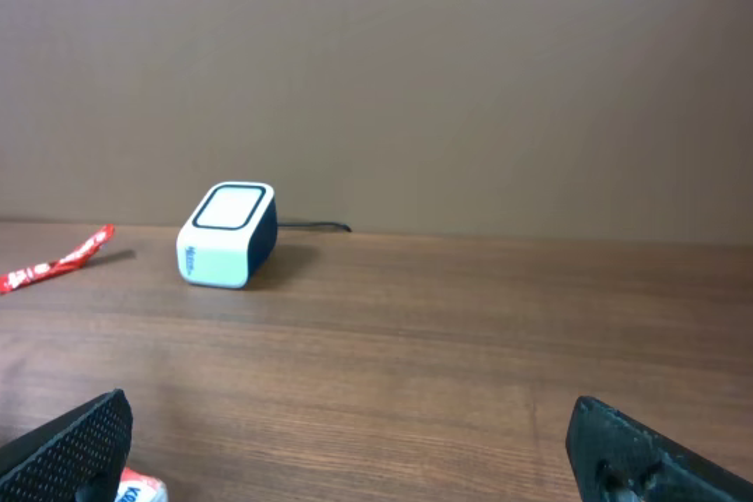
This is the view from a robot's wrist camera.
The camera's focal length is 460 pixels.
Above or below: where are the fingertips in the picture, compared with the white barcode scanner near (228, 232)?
Below.
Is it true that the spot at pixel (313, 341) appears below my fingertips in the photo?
No.
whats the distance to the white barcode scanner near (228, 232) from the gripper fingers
431 mm.
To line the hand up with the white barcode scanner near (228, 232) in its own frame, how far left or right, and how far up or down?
136 mm to the left / 120 mm down.
